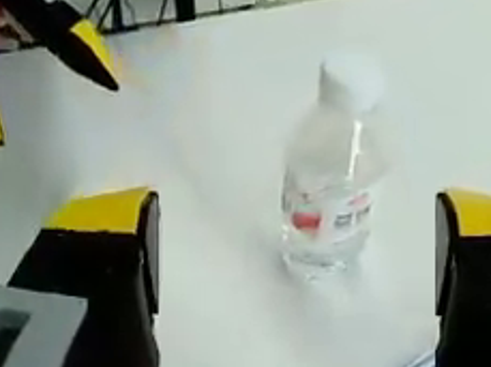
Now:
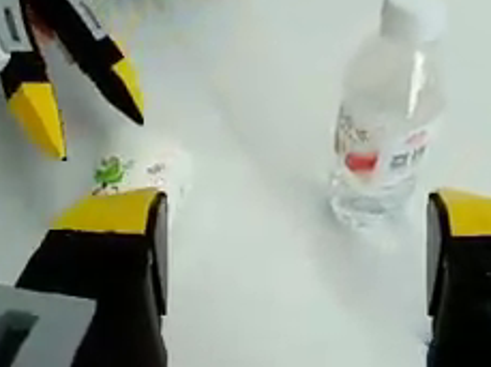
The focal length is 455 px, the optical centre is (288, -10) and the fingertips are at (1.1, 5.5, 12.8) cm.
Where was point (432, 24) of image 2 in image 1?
[368, 94]
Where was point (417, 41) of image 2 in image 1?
[353, 111]
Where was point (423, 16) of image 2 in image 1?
[358, 87]
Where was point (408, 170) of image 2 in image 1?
[353, 228]
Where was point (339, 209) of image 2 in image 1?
[291, 262]
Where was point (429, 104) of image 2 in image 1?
[370, 167]
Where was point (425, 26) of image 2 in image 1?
[361, 97]
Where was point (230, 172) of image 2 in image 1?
[190, 221]
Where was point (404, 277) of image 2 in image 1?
[356, 331]
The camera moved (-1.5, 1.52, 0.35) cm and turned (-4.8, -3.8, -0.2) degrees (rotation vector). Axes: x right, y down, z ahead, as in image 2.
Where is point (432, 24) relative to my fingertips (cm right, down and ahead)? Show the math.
In image 1: (368, 94)
Lens distortion: too large to triangulate
Estimated depth ≈ 21.0 cm
Right of the camera ≈ 6.9 cm
Down from the camera ≈ 1.7 cm
Offset = (right, down, depth) - fingertips = (6.9, 1.7, 21.0) - (1.1, 5.5, 12.8) = (5.8, -3.8, 8.2) cm
Between the fingers? no
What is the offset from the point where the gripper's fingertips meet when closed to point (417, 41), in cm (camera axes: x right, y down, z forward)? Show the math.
In image 1: (353, 111)
Lens distortion: small
Corrected for the turn = (353, 111) rotated by (4.8, 3.8, 0.2) degrees = (382, 72)
Disparity in x = 382 - 417 = -35 px
Pixels from centre = 382 - 288 = 94 px
Depth = (focal length × move right - pixels from centre × move ahead) / disparity = (455 × (-1.5) - 94 × 0.35) / (-35) = (-682.5 - 32.9) / (-35) = -715.4 / (-35) = 20.4 cm
Right of the camera ≈ 6.0 cm
Down from the camera ≈ 2.4 cm
Offset = (right, down, depth) - fingertips = (6.0, 2.4, 20.4) - (1.1, 5.5, 12.8) = (4.9, -3.1, 7.6) cm
Between the fingers? no
